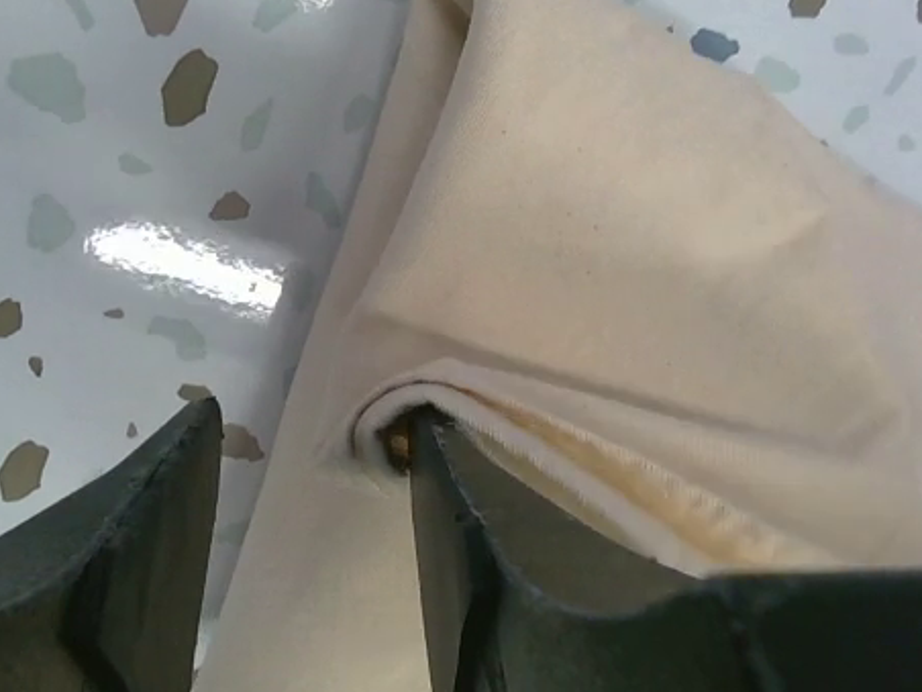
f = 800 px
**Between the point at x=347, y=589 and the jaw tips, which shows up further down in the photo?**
the point at x=347, y=589

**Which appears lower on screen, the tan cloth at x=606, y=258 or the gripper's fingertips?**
the gripper's fingertips

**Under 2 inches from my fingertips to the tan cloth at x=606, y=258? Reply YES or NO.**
NO

